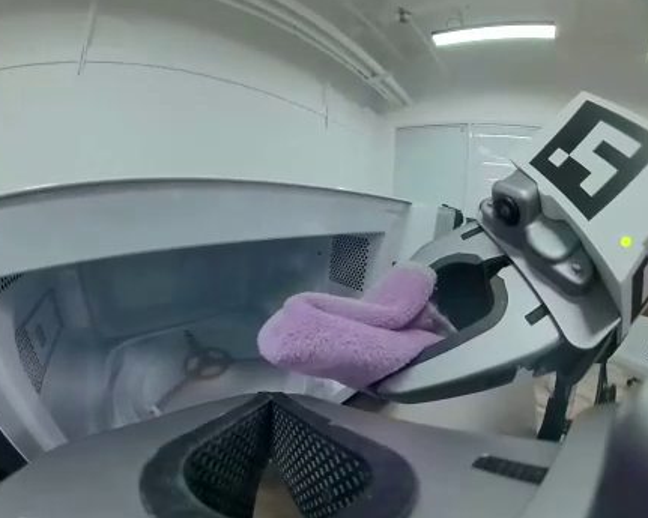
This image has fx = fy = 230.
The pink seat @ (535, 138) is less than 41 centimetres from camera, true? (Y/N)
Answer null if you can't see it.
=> null
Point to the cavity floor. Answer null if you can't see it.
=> (155, 383)
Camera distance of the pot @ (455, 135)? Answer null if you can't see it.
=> null
